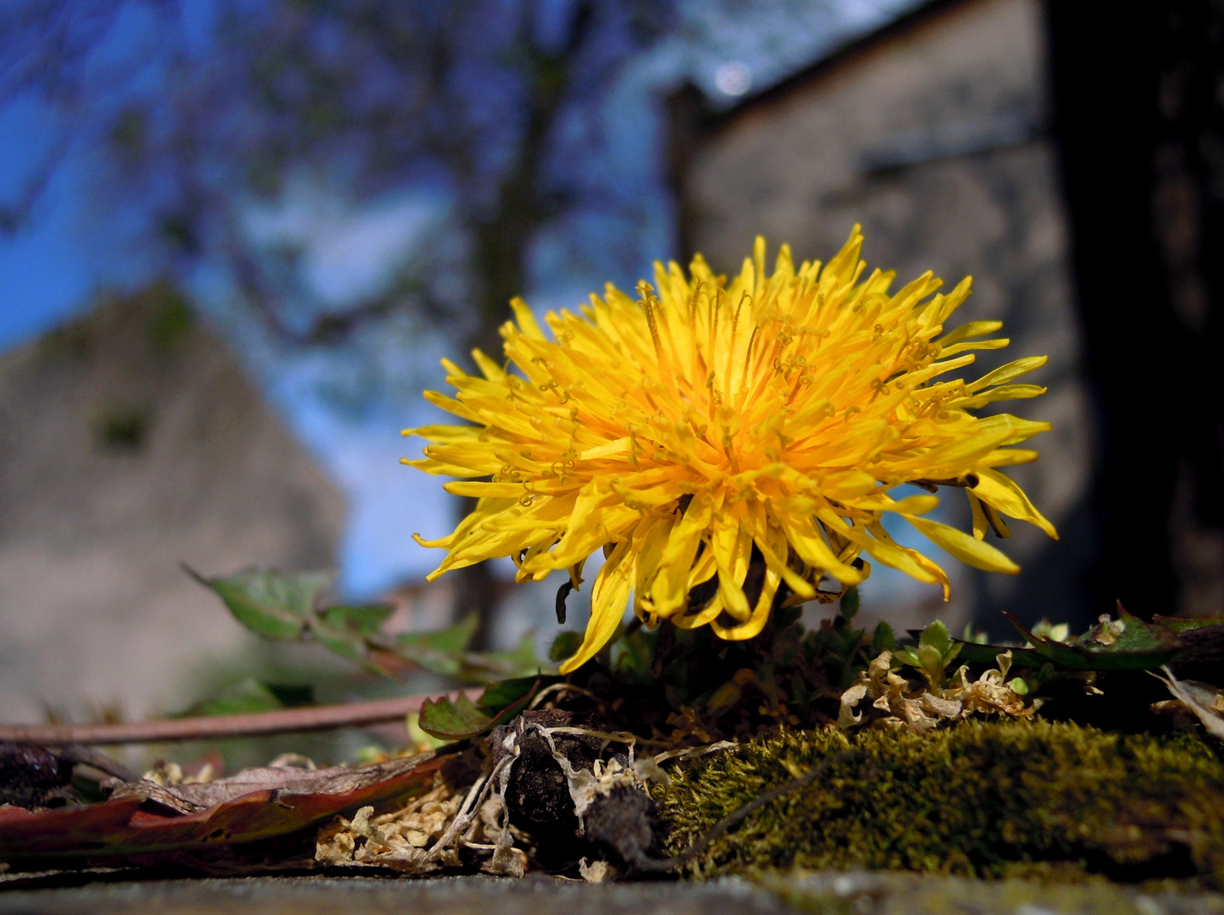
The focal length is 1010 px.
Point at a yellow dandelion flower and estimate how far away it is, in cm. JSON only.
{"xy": [732, 442], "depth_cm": 6.0}
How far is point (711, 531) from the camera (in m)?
0.058
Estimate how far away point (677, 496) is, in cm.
5.9
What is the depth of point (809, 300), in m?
0.068
